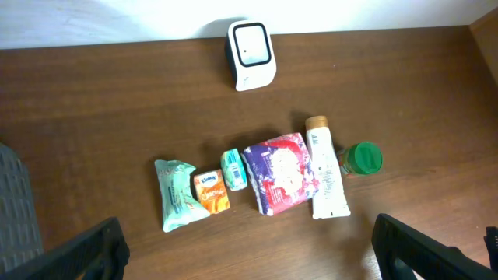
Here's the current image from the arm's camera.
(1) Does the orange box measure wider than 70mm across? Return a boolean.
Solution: False
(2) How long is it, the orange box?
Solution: 76mm
